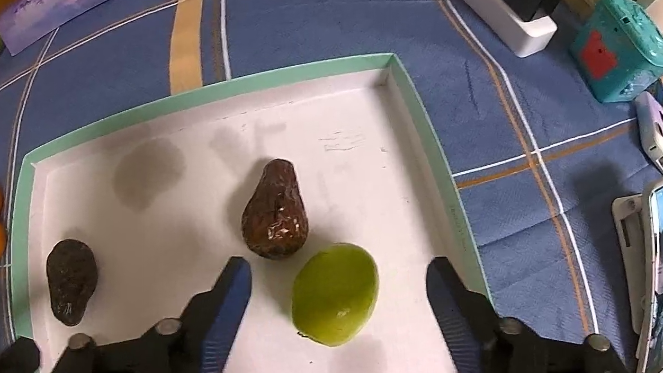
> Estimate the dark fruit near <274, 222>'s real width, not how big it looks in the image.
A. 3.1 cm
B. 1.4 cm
A
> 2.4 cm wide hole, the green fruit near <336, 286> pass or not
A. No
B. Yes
A
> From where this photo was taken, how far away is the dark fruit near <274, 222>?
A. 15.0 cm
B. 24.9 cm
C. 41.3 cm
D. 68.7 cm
A
